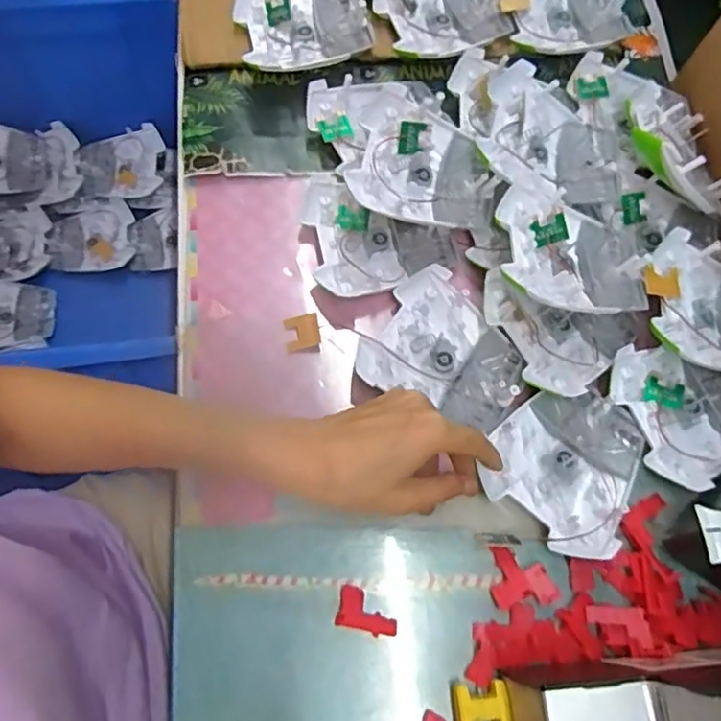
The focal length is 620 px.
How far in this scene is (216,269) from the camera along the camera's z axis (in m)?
0.456

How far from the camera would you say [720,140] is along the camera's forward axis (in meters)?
0.503

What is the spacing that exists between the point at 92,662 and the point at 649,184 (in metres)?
0.517

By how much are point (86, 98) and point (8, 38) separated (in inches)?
3.86

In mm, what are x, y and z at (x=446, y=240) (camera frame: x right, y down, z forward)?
(65, -91, 465)

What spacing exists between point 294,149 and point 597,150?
0.235 m

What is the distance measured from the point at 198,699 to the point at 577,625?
0.226 m

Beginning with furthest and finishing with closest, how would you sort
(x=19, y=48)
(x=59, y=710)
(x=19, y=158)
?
(x=19, y=158)
(x=19, y=48)
(x=59, y=710)

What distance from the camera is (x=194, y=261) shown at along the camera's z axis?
0.462 meters

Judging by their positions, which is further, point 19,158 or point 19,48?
point 19,158

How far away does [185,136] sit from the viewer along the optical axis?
0.493 metres

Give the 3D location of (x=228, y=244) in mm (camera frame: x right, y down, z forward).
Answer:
(-99, -87, 466)

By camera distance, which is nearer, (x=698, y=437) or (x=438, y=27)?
(x=698, y=437)

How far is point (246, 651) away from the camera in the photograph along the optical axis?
367mm

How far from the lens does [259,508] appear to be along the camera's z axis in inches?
15.53

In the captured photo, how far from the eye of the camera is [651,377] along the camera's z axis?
16.87 inches

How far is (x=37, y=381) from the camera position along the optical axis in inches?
14.88

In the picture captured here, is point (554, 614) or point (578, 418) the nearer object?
point (554, 614)

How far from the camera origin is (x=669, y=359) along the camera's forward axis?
43.7 centimetres

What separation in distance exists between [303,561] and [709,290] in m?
0.344

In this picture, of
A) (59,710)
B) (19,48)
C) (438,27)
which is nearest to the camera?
(59,710)

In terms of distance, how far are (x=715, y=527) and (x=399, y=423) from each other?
0.182 metres

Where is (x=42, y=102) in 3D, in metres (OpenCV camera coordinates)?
(-0.380, -0.309, 0.739)
